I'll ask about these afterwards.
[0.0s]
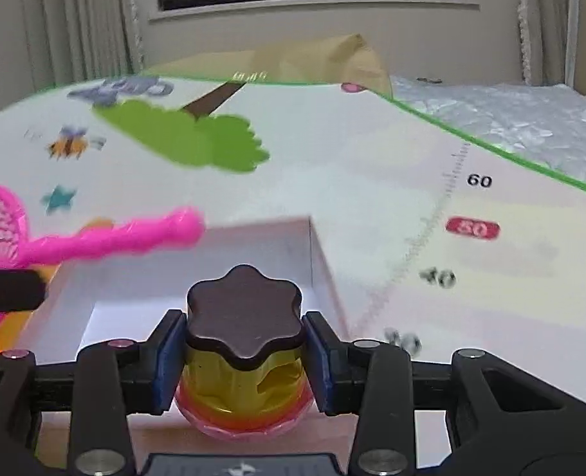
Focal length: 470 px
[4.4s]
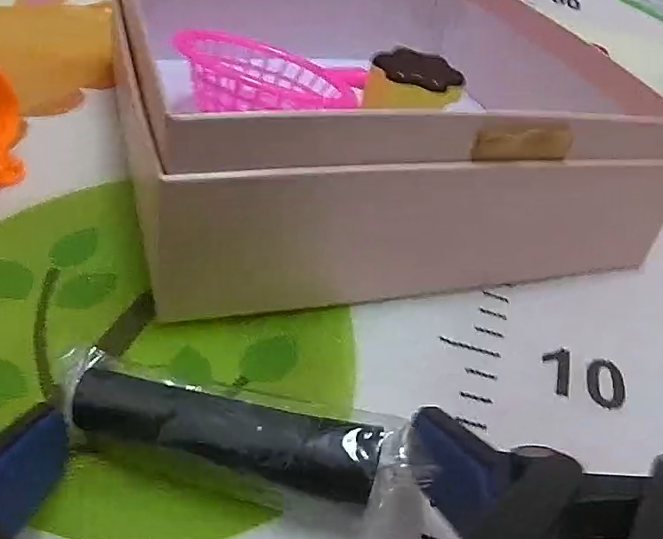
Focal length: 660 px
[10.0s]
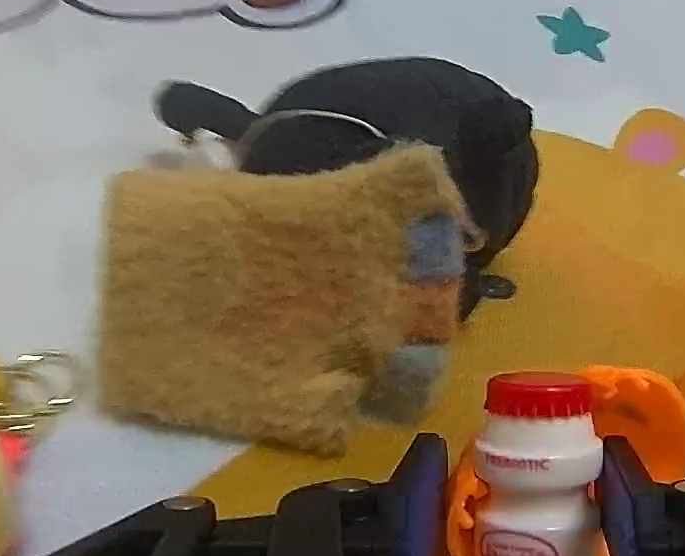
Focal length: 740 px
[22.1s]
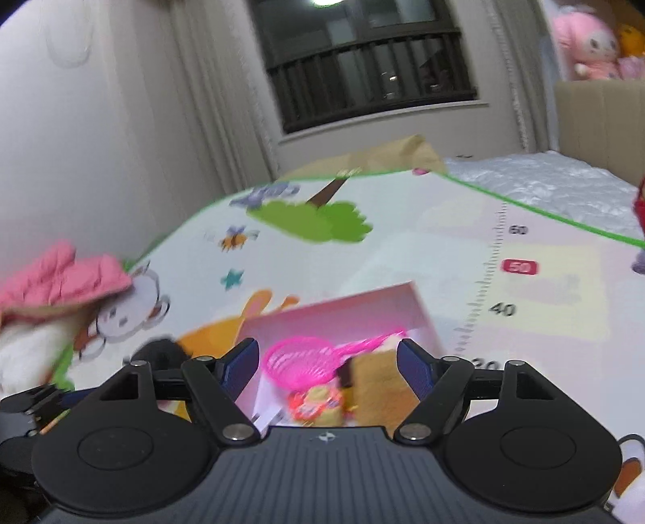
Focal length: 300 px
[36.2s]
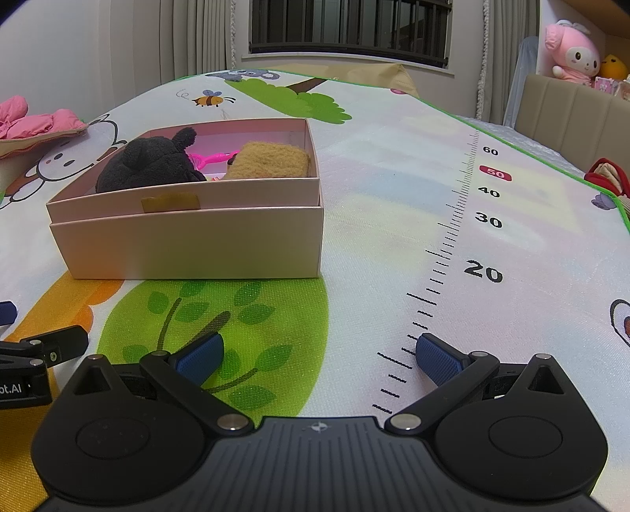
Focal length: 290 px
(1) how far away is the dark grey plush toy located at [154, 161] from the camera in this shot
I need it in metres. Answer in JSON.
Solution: {"value_m": 0.180}
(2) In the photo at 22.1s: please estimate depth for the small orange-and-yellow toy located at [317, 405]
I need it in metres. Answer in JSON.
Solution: {"value_m": 0.239}
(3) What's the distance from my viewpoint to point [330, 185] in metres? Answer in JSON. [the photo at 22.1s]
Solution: {"value_m": 0.724}
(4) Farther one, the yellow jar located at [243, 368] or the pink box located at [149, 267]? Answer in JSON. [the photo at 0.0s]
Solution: {"value": "pink box"}
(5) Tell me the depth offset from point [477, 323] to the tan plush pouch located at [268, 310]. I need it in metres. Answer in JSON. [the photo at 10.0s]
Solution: {"value_m": -0.050}
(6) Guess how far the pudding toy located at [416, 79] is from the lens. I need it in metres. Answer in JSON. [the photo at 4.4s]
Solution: {"value_m": 0.262}
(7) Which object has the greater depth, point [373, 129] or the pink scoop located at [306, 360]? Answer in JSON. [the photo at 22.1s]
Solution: {"value": "point [373, 129]"}
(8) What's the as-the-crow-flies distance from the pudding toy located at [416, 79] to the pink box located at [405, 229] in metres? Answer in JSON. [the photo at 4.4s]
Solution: {"value_m": 0.094}
